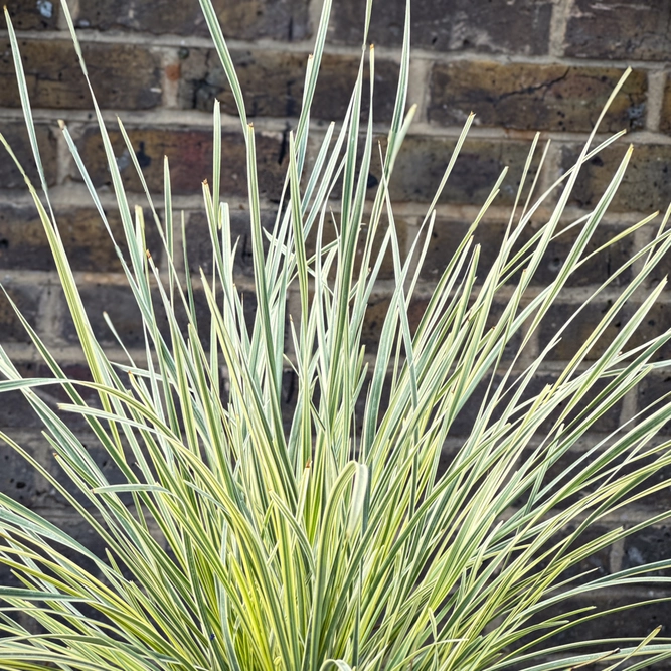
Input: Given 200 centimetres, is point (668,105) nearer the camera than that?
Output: Yep.
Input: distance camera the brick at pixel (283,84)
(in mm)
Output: Roughly 1151 millimetres.
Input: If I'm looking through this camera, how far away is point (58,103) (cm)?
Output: Roughly 113.7 centimetres.
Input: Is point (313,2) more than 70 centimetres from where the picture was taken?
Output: Yep.
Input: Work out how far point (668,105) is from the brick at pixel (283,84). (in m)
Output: Roughly 0.391 metres.
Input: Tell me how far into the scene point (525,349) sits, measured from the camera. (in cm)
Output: Roughly 121.9 centimetres.
